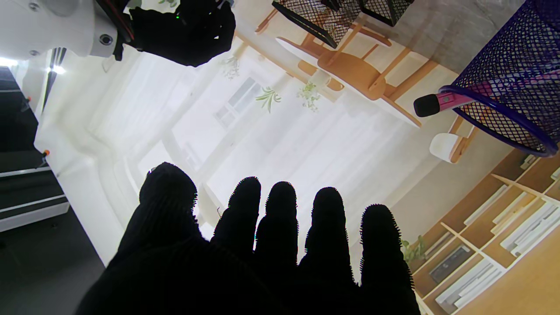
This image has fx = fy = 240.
The depth of pixel (432, 281) is 40.0 cm.
Between pixel (365, 36) and pixel (432, 281), the distance is 49.4 cm.
Out of pixel (325, 23) and pixel (365, 36), closest to the camera is pixel (325, 23).
The distance from the camera to pixel (440, 33) comes out to 33.7 cm.
The distance from the camera to pixel (64, 221) is 267.4 cm.
Measured from the camera, pixel (99, 77) is 93.2 cm away.
The distance from the camera to pixel (306, 161) comes out to 52.1 cm.
